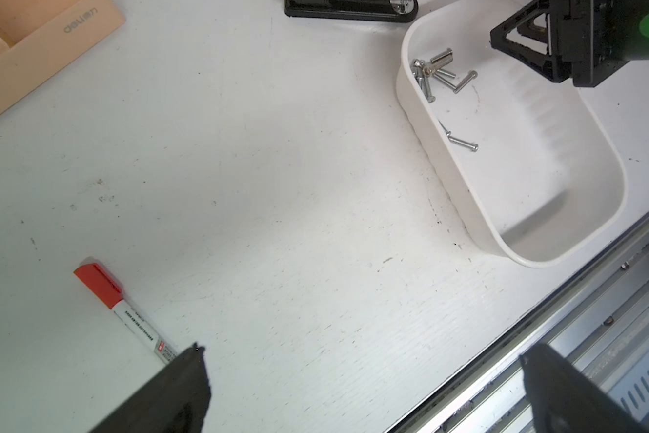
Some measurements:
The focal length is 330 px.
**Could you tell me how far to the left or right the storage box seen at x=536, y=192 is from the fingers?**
Something like 18.8 centimeters right.

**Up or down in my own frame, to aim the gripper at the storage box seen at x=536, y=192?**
You'd move down.

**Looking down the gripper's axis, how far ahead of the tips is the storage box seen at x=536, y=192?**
25.9 centimeters along the approach axis.

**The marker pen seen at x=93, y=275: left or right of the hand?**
Hmm, left.

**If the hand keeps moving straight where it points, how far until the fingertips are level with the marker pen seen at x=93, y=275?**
14.4 centimeters along the approach axis.

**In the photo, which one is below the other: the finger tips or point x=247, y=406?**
In the photo, point x=247, y=406 is below the finger tips.

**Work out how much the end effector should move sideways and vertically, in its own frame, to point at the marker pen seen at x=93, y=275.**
Move 22.8 centimeters left and 10.3 centimeters down.

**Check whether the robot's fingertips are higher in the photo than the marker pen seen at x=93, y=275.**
No.

